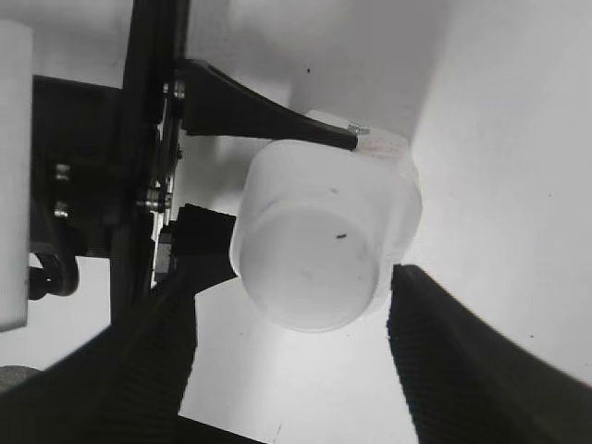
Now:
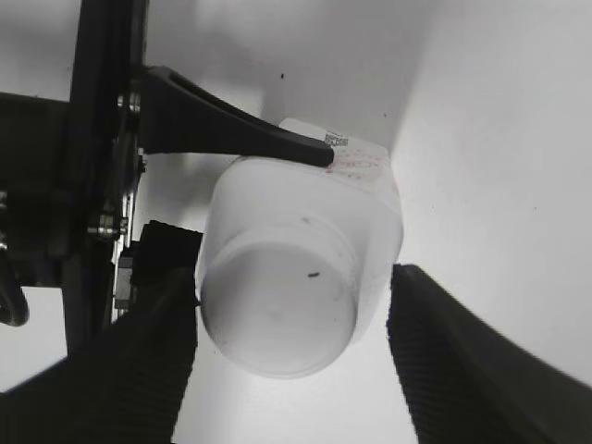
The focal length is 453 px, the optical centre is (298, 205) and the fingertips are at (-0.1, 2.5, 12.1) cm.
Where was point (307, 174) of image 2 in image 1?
[335, 152]
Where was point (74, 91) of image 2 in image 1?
[126, 79]
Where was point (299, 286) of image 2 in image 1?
[327, 247]
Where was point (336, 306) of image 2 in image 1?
[360, 265]
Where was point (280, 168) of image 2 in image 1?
[310, 147]
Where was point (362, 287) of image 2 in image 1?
[383, 254]
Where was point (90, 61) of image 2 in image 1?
[141, 52]
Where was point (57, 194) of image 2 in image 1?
[112, 168]
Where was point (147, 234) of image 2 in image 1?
[183, 215]
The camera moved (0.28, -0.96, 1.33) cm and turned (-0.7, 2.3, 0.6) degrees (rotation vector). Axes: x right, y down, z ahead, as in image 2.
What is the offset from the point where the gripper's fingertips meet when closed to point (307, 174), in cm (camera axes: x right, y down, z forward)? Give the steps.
Same point in image 1: (335, 152)
Lens distortion: small
Corrected for the turn = (335, 152) rotated by (0.7, -2.3, -0.6) degrees = (316, 146)
Disparity in y = 146 - 174 = -28 px
Pixels from centre = 146 - 205 = -59 px
Depth = (focal length × move down - pixels from centre × move ahead) / disparity = (453 × (-0.96) - (-59) × 1.33) / (-28) = (-434.88 - (-78.47)) / (-28) = -356.41 / (-28) = 12.7 cm
Right of the camera = (x - centre x) × depth / focal length = (307 - 298) × 12.7 / 453 = 0.3 cm
Down from the camera = (y - centre y) × depth / focal length = (174 - 205) × 12.7 / 453 = -0.9 cm
Offset = (right, down, depth) - fingertips = (0.3, -0.9, 12.7) - (-0.1, 2.5, 12.1) = (0.4, -3.4, 0.6) cm
Between the fingers? no
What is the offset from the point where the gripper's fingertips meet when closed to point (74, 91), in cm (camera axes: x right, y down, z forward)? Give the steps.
Same point in image 1: (126, 79)
Lens distortion: small
Corrected for the turn = (126, 79) rotated by (0.7, -2.3, -0.6) degrees = (103, 73)
Disparity in x = 103 - 74 = 29 px
Pixels from centre = 103 - 298 = -195 px
Depth = (focal length × move right - pixels from centre × move ahead) / disparity = (453 × 0.28 - (-195) × 1.33) / 29 = (126.84 - (-259.35)) / 29 = 386.19 / 29 = 13.3 cm
Right of the camera = (x - centre x) × depth / focal length = (74 - 298) × 13.3 / 453 = -6.6 cm
Down from the camera = (y - centre y) × depth / focal length = (91 - 205) × 13.3 / 453 = -3.3 cm
Offset = (right, down, depth) - fingertips = (-6.6, -3.3, 13.3) - (-0.1, 2.5, 12.1) = (-6.5, -5.8, 1.2) cm
Between the fingers? no
